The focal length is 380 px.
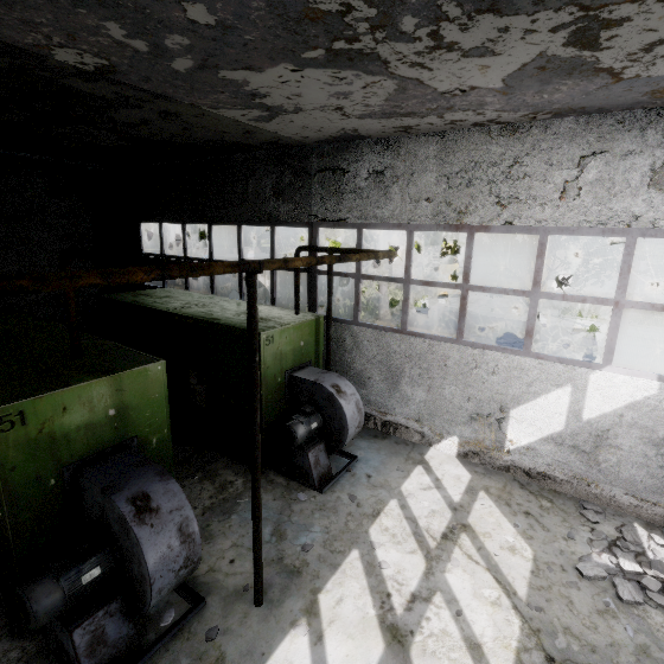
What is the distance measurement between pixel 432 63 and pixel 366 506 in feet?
22.9

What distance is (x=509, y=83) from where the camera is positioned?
16.1 ft

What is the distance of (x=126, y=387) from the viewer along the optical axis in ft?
17.1

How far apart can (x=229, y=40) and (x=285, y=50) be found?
615mm

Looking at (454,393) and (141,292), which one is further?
(141,292)

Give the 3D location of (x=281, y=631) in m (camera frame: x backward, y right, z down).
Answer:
(-4.92, -0.62, 3.73)

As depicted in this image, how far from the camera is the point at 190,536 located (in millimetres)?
4625

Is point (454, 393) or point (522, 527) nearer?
point (522, 527)

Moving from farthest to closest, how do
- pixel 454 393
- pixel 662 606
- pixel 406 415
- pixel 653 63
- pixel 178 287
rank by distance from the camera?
1. pixel 178 287
2. pixel 406 415
3. pixel 454 393
4. pixel 662 606
5. pixel 653 63

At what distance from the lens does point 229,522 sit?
6.67 meters

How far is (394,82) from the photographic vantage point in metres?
5.04

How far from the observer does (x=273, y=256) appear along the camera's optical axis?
34.7ft

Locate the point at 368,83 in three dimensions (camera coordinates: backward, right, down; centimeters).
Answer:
(-512, 51, -346)

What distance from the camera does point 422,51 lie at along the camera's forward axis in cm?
413

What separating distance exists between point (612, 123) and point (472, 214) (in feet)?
8.24

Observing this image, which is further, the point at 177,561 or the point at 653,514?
the point at 653,514

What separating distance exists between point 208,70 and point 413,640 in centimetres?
773

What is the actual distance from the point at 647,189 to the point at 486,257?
4933mm

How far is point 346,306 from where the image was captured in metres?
24.5

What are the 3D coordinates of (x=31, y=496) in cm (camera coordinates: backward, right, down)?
(-452, -341, 186)

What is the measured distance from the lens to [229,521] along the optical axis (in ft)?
22.0

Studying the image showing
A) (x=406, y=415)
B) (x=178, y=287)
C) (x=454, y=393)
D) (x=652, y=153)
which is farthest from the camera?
(x=178, y=287)

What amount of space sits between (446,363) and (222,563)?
556 centimetres
